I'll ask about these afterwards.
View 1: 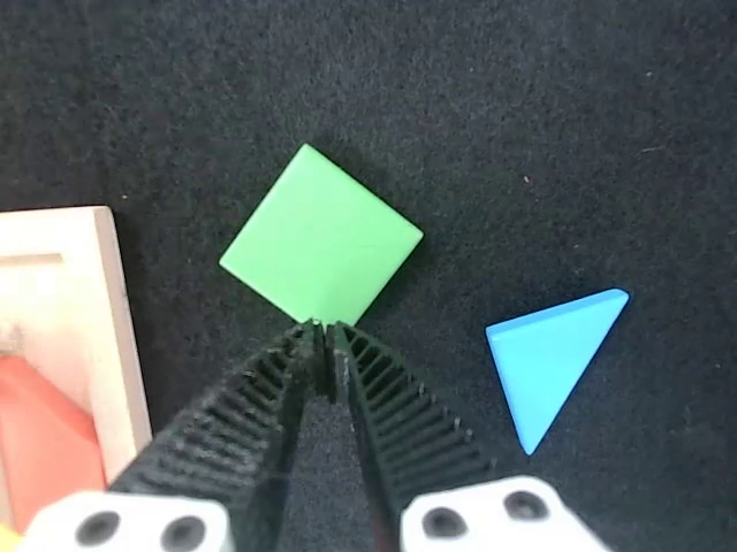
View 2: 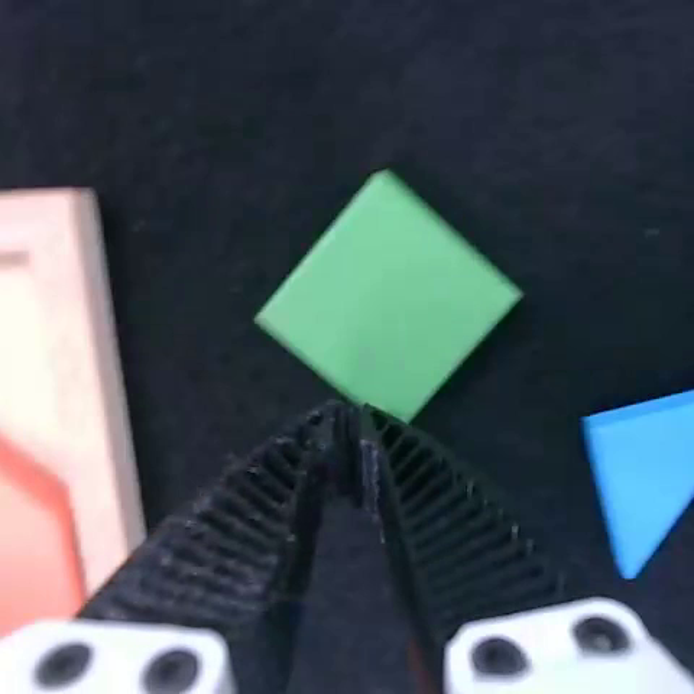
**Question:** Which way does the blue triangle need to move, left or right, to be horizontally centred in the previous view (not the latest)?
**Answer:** left

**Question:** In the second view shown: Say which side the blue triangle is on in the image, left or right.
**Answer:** right

